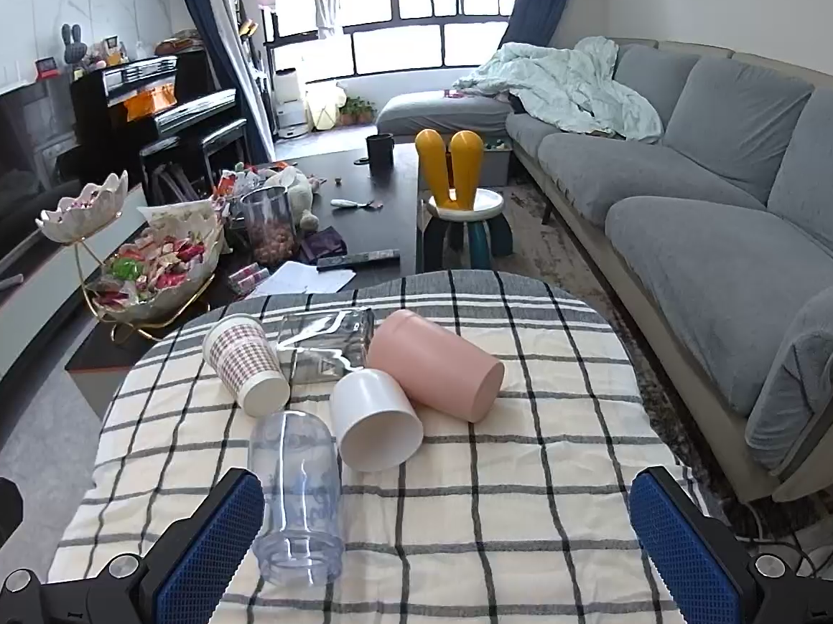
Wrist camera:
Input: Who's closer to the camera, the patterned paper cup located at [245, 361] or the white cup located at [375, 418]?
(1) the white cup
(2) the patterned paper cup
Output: (1) the white cup
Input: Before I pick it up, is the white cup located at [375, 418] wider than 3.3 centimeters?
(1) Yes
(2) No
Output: (1) Yes
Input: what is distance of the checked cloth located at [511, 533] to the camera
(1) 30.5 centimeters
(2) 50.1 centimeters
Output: (1) 30.5 centimeters
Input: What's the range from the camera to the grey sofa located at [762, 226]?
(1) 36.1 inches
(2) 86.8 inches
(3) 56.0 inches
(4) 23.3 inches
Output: (1) 36.1 inches
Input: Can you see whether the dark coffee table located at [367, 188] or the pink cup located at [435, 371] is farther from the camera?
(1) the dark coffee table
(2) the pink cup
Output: (1) the dark coffee table
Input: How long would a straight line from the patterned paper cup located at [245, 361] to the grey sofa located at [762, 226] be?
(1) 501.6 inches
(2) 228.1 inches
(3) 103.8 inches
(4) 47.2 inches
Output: (4) 47.2 inches
